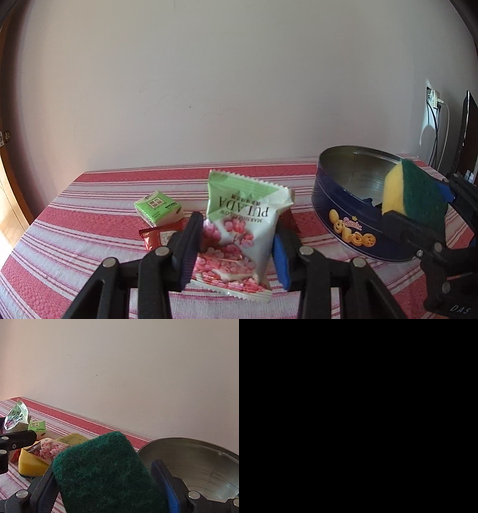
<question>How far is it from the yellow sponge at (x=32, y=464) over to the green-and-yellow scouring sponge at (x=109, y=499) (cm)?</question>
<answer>approx. 16.3 centimetres</answer>
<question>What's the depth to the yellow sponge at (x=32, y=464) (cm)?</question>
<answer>approx. 19.8 centimetres</answer>
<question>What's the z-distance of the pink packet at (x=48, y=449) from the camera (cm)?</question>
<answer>approx. 20.8 centimetres</answer>
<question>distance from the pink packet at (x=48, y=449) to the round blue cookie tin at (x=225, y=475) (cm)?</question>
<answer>approx. 28.8 centimetres</answer>
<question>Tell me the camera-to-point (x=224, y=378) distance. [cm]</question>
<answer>approx. 30.4 centimetres</answer>
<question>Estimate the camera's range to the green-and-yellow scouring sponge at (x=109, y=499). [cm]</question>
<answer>approx. 8.3 centimetres</answer>
